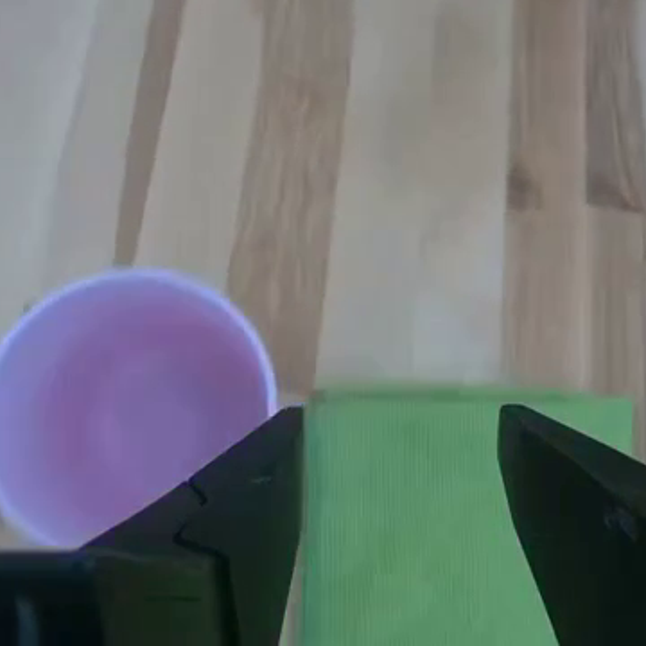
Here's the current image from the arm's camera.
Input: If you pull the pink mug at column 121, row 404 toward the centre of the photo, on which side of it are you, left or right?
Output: right
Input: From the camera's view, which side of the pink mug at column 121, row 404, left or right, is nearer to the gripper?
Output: right
